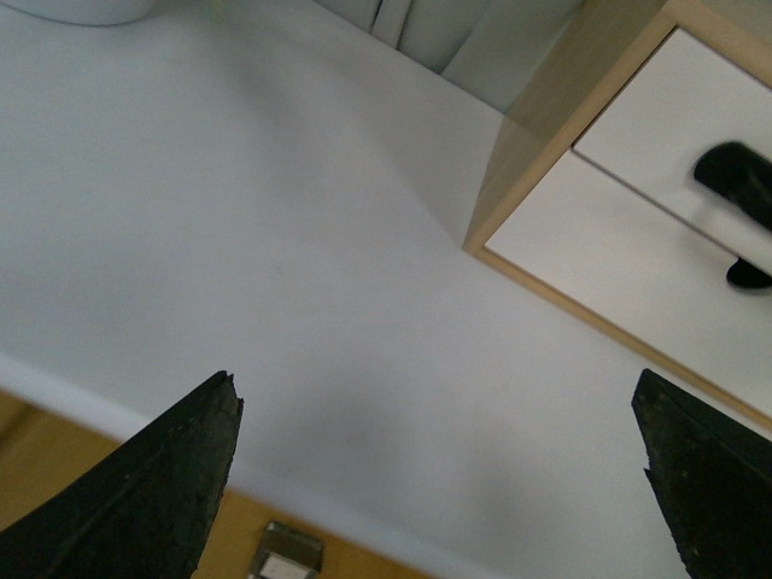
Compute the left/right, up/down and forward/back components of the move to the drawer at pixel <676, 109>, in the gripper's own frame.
Right 150mm / up 25mm / forward 199mm.
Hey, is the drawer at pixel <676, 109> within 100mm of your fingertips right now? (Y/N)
N.
